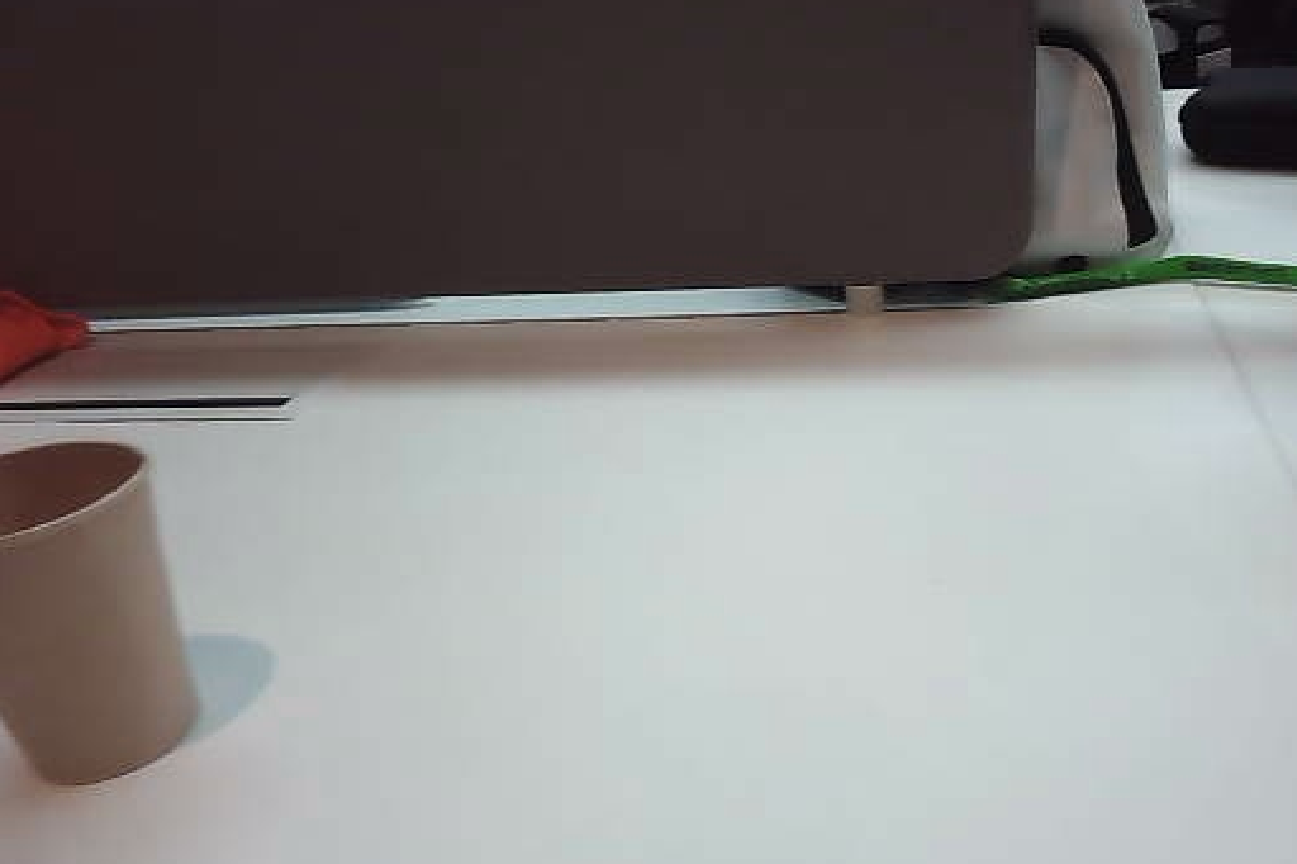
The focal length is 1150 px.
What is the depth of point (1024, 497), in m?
0.486
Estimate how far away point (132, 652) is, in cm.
36.3
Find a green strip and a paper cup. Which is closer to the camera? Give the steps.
Green strip: pixel (1196, 272), depth ≈ 70.9 cm
Paper cup: pixel (64, 609), depth ≈ 34.2 cm
Compare the depths: 34.2 < 70.9
Closer to the camera: paper cup
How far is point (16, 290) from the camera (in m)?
0.785
